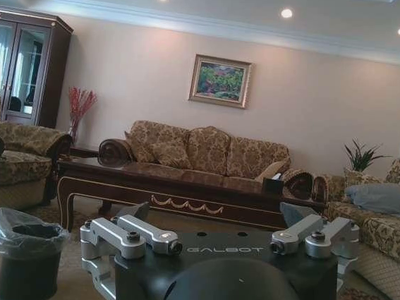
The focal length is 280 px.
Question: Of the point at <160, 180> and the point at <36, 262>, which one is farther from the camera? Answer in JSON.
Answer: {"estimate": "point at <160, 180>"}

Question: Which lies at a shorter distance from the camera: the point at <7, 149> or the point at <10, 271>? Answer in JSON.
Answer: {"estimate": "point at <10, 271>"}

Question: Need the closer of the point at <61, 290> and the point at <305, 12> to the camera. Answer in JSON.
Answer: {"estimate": "point at <61, 290>"}

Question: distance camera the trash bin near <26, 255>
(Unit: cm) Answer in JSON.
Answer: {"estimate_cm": 108}

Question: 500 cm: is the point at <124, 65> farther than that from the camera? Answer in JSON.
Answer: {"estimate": false}

